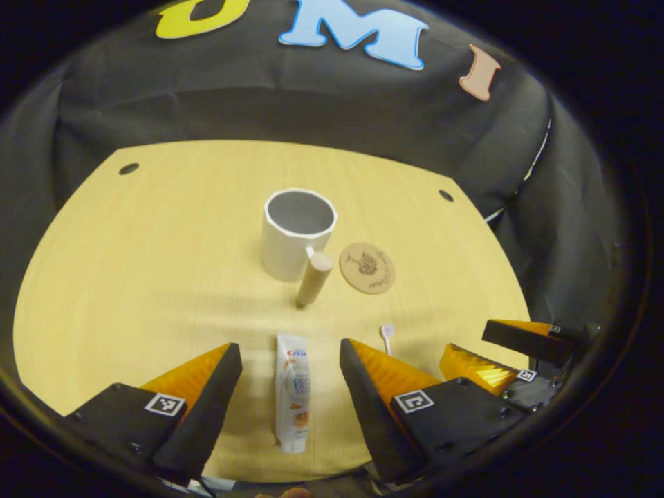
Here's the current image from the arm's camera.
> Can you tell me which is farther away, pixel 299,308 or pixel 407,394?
pixel 299,308
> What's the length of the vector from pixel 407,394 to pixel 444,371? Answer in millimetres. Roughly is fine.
141
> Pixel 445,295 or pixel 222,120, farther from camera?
pixel 222,120
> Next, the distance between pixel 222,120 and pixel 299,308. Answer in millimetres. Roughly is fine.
555
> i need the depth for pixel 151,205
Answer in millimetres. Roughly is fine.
282
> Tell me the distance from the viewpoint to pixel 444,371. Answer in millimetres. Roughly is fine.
167
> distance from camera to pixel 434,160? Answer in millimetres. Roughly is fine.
618
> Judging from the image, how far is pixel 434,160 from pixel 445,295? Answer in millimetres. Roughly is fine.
518
